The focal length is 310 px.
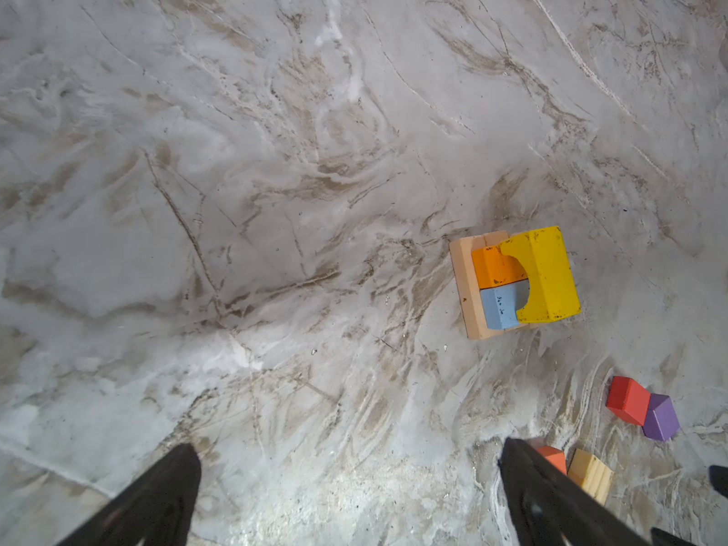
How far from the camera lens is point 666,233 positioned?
14.40 inches

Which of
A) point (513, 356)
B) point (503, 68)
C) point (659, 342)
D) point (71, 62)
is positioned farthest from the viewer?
point (659, 342)

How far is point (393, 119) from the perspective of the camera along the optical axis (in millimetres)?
257

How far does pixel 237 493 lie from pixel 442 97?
318mm

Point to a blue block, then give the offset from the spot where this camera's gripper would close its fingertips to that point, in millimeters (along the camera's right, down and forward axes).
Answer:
[499,307], offset (102, -31, 135)

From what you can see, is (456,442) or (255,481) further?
(456,442)

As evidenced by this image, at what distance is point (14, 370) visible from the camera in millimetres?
150

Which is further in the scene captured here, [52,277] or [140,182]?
[140,182]

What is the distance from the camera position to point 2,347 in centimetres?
15.0

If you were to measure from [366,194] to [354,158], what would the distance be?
0.027 metres

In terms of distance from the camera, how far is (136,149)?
0.613 feet

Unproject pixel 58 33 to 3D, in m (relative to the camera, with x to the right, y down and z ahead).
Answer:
(-0.180, -0.132, 0.182)

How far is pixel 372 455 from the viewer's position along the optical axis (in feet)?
0.681

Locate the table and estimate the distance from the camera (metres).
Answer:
[204, 189], 0.197 metres

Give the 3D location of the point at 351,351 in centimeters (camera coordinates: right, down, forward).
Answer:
(-0.9, 5.2, 21.4)

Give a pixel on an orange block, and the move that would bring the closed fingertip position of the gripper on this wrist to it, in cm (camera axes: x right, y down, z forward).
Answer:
[495,267], offset (10.0, -5.8, 14.0)

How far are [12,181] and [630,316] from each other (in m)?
0.496

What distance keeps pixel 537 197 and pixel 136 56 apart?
0.330 meters

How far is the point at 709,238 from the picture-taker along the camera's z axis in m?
0.396

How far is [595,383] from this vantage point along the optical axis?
0.956ft
